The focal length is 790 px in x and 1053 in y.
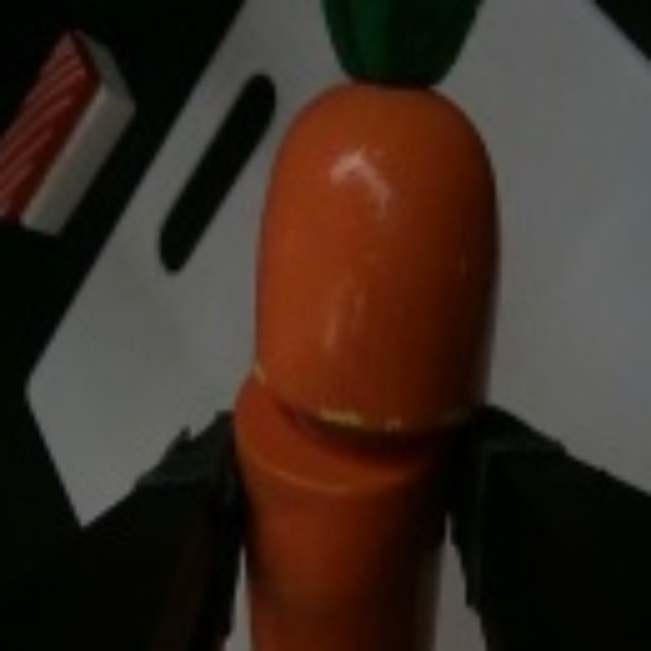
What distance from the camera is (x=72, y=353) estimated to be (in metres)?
0.378

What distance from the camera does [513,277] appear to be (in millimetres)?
271

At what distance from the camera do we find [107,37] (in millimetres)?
389

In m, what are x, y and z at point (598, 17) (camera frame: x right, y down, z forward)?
(0.091, -0.077, 0.265)

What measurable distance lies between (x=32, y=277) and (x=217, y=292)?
123 millimetres

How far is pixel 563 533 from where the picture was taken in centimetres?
9.4

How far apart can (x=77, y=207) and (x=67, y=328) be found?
0.149 feet

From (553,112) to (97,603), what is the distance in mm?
226

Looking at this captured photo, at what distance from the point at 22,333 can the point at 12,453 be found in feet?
0.152

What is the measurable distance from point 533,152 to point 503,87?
2.2cm

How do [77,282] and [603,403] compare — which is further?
[77,282]

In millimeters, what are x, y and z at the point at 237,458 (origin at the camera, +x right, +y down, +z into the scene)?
(-14, 16, 122)

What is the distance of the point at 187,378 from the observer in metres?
0.339

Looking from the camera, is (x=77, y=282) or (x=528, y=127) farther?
(x=77, y=282)

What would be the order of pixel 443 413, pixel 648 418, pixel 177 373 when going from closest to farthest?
pixel 443 413
pixel 648 418
pixel 177 373

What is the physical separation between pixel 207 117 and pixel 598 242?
0.575ft

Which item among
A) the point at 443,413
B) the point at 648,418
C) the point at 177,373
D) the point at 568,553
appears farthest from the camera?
the point at 177,373

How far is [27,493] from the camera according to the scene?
15.12 inches

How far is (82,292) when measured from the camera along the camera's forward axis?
1.244ft

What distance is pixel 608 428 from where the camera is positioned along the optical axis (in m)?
0.250

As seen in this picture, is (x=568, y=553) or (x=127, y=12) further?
(x=127, y=12)

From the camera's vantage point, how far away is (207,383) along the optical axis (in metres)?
0.332

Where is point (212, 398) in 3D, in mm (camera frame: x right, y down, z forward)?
(-48, 23, 330)
